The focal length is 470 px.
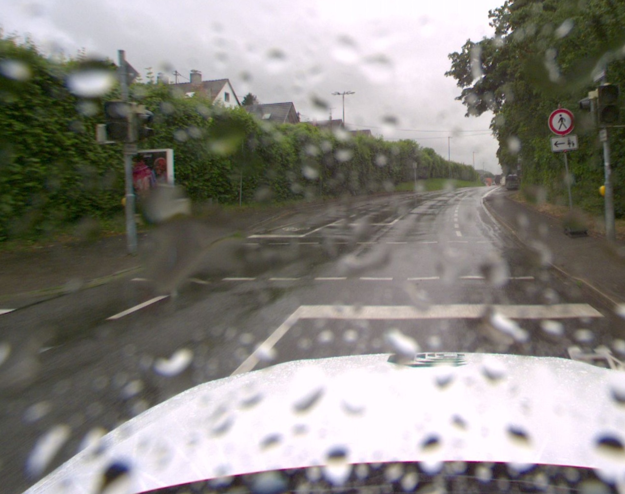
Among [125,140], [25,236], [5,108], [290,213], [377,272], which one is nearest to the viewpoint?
[377,272]

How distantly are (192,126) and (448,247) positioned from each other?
11101 millimetres

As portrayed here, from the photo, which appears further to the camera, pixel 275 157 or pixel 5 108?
pixel 275 157

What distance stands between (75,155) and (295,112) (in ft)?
176

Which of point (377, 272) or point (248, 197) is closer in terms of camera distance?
point (377, 272)

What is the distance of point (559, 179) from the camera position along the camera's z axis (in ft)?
51.0

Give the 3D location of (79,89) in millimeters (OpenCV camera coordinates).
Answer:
(-5250, -3715, 12130)

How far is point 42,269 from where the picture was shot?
9.35m

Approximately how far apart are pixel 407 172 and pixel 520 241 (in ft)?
139

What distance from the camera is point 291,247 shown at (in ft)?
83.9

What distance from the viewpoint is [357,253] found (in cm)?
974

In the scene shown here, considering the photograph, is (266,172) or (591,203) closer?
(591,203)

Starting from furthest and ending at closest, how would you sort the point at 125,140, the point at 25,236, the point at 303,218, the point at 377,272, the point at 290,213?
the point at 290,213, the point at 303,218, the point at 25,236, the point at 125,140, the point at 377,272

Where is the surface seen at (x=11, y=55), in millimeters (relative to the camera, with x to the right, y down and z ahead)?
(-5822, -3868, 10604)

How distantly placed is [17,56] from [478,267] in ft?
32.8

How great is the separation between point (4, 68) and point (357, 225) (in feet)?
30.8

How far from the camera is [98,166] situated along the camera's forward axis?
13.3 meters

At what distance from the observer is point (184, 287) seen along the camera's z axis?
17650 millimetres

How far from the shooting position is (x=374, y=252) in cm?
974

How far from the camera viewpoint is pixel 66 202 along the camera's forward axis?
12.6 m

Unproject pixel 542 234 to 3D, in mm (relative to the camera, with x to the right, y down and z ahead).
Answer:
(5437, -221, 10347)

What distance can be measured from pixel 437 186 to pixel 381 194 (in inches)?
831

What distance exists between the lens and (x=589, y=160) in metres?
11.3
